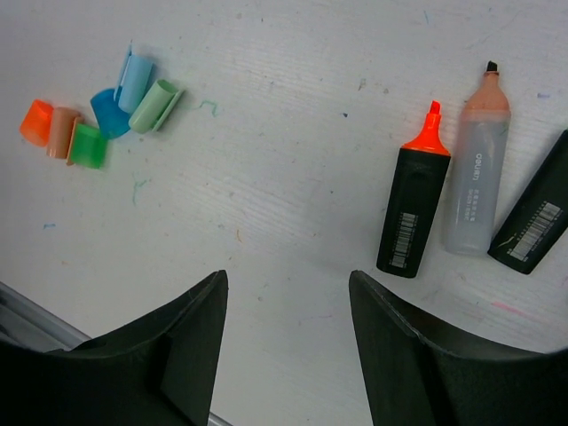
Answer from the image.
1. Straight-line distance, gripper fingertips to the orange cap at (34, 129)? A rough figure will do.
Around 0.27 m.
